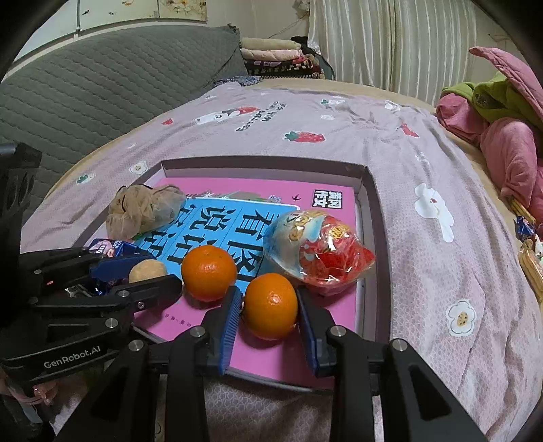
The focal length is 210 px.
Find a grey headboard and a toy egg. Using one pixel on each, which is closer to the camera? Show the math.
Grey headboard: at (155, 82), depth ~ 67.6 cm
Toy egg: at (314, 247), depth ~ 11.2 cm
Comparison: 11.2 < 67.6
Closer to the camera: toy egg
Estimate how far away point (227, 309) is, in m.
0.094
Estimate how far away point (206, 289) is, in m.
0.127
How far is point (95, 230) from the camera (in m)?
0.193
